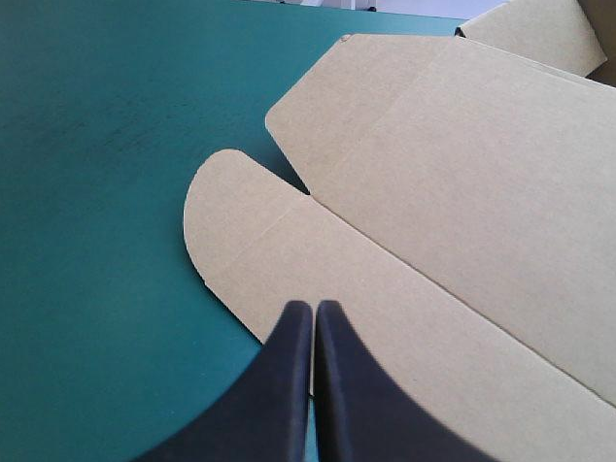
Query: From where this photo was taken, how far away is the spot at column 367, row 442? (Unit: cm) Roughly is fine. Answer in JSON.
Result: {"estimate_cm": 7}
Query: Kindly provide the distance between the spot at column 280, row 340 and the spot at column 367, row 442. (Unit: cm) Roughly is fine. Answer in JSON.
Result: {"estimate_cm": 4}
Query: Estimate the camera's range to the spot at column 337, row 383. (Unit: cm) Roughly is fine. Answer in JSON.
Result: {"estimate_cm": 8}
